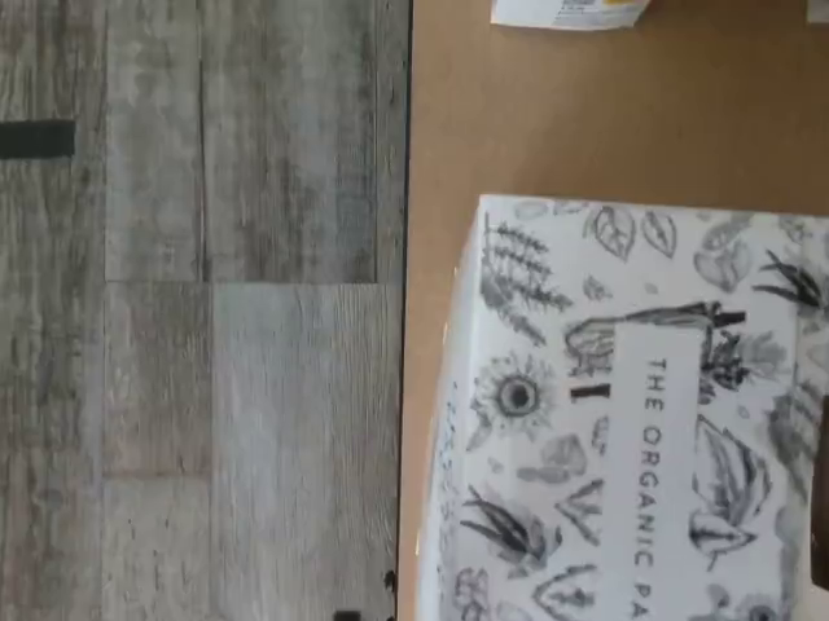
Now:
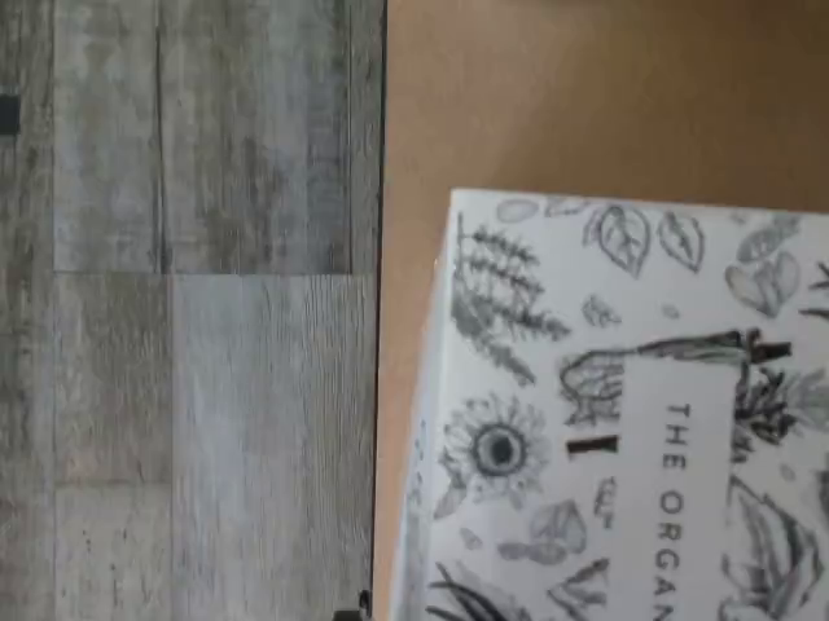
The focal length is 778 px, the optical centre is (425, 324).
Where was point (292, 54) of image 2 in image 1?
[322, 83]
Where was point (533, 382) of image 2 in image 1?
[544, 343]
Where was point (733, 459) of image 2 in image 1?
[700, 402]
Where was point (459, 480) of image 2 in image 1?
[486, 420]
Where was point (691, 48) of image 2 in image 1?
[685, 76]
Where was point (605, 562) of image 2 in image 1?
[600, 481]
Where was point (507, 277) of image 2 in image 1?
[523, 262]
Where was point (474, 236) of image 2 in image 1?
[498, 230]
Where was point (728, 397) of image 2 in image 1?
[696, 354]
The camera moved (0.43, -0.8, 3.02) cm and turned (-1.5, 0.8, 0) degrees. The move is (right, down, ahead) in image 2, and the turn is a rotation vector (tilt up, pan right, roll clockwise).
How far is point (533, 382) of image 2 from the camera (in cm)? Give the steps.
Match in image 1: (544, 343)
Lens distortion: small
Without the rotation = (544, 343) rotated by (1.5, -0.8, 0) degrees = (533, 323)
Parallax in y = 323 - 382 = -59 px
Pixels from centre = 323 - 324 = -1 px
Depth = (focal length * move down - pixels from centre * move ahead) / parallax = (778 * (-0.8) - (-1) * 3.02) / (-59) = (-622.4 - (-3.02)) / (-59) = -619.38 / (-59) = 10.5 cm
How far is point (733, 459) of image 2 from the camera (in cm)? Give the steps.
Match in image 1: (700, 402)
Lens distortion: small
Without the rotation = (700, 402) rotated by (1.5, -0.8, 0) degrees = (687, 381)
Parallax in y = 381 - 459 = -78 px
Pixels from centre = 381 - 324 = 57 px
Depth = (focal length * move down - pixels from centre * move ahead) / parallax = (778 * (-0.8) - 57 * 3.02) / (-78) = (-622.4 - 172.14) / (-78) = -794.54 / (-78) = 10.2 cm
